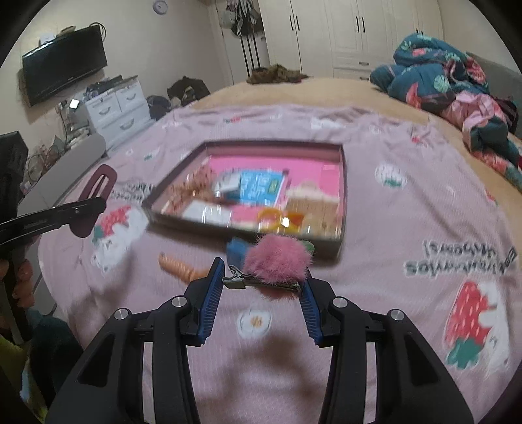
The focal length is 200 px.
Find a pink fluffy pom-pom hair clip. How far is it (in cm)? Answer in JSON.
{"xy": [278, 262], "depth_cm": 10.4}
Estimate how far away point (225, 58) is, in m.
2.561
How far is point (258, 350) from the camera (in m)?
0.156
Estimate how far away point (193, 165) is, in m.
0.406
